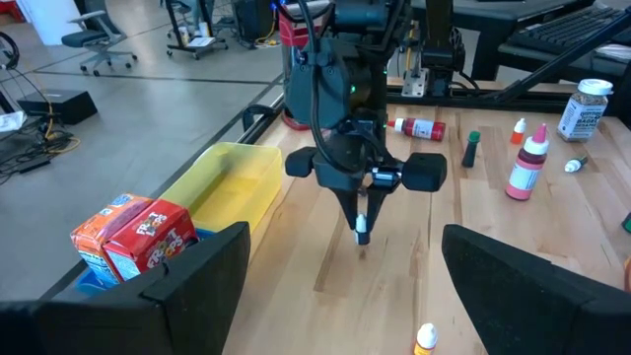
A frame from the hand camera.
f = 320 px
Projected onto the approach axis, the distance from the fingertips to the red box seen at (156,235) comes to 7 inches.
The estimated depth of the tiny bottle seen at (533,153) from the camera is 15 inches.
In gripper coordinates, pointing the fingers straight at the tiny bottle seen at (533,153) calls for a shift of 10 inches right and 2 inches down.
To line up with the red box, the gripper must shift left.
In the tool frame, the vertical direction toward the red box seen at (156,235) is down.
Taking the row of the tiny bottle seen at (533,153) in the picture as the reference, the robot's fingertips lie below it.
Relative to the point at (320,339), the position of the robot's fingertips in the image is higher.
